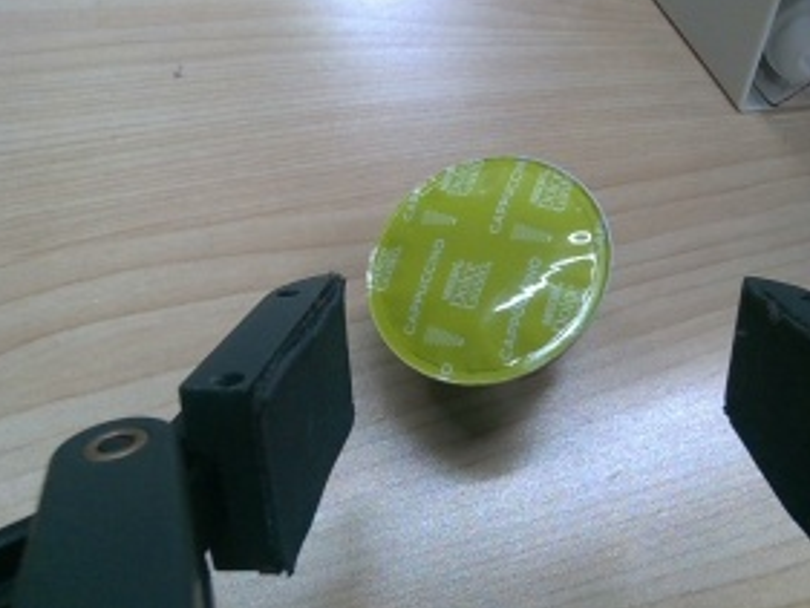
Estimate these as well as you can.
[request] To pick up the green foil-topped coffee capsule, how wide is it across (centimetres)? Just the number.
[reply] 5.2
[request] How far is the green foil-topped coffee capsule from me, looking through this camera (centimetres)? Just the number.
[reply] 12.7
